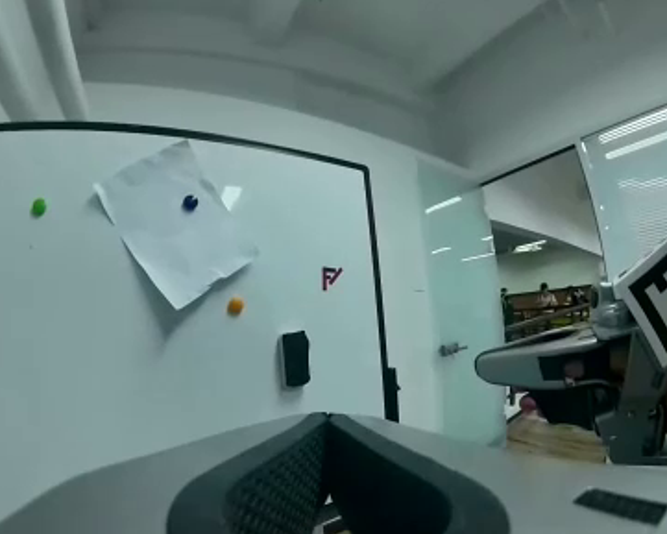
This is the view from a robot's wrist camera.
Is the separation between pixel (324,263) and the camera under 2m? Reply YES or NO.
YES
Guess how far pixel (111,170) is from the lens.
0.455m
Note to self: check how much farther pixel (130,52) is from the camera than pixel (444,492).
1.204m
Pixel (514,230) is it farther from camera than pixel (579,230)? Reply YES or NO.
YES
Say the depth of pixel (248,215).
0.593m
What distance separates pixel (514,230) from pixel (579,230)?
0.598m
